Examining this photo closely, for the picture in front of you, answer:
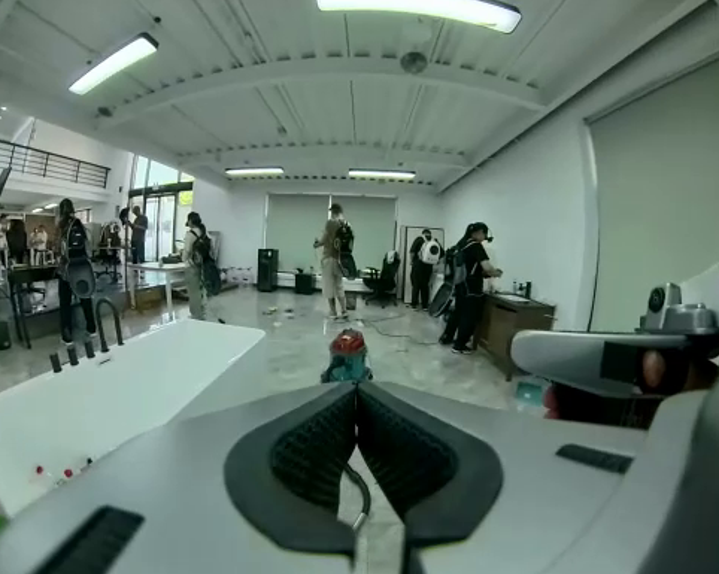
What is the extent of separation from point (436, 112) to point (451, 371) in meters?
3.08

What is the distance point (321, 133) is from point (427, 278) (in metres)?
3.23

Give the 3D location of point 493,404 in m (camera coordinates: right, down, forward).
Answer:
(1.131, 1.016, 1.659)

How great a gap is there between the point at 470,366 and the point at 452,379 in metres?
0.40

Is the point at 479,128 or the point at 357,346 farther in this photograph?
the point at 479,128

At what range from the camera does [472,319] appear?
8.407 feet

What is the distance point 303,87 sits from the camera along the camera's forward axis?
1.92m

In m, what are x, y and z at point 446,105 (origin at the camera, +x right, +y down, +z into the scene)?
(1.053, -2.147, 2.108)

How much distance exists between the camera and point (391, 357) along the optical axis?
2.53 m

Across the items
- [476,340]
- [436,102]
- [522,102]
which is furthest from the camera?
[476,340]

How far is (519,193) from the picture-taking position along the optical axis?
8.148 feet

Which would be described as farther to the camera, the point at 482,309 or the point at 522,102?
the point at 482,309

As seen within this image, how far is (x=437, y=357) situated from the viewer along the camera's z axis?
2555 millimetres

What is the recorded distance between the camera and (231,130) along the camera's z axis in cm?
274.2

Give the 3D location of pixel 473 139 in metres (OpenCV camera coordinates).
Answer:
(1.771, -2.248, 2.845)

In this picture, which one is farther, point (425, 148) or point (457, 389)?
point (425, 148)

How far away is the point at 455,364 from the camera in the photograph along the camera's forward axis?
7.781 ft

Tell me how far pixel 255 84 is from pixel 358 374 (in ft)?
9.47

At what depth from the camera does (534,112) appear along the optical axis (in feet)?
5.65

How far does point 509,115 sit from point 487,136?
2.054 ft

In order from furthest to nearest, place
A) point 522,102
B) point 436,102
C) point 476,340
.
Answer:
point 476,340, point 436,102, point 522,102

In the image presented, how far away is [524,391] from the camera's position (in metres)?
1.75

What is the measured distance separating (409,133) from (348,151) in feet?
3.55
